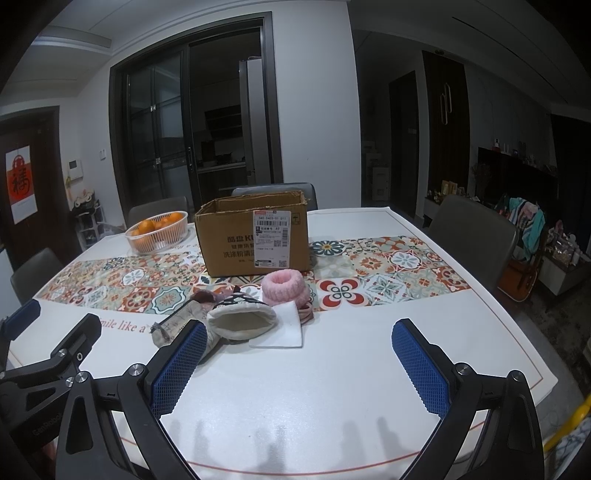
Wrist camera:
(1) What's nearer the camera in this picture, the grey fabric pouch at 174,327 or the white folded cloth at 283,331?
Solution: grey fabric pouch
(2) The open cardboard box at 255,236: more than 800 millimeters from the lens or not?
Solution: no
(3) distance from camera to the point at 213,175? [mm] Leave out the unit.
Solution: 3391
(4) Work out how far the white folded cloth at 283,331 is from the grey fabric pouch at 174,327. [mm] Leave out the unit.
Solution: 167
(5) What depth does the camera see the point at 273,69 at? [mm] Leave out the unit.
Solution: 1240
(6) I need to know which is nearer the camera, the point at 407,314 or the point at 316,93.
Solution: point at 407,314
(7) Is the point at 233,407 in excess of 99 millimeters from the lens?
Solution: yes
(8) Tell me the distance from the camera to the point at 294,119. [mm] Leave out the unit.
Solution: 1426
